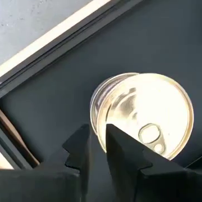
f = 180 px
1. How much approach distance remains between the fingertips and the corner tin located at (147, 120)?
46mm
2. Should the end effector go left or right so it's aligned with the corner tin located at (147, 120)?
right
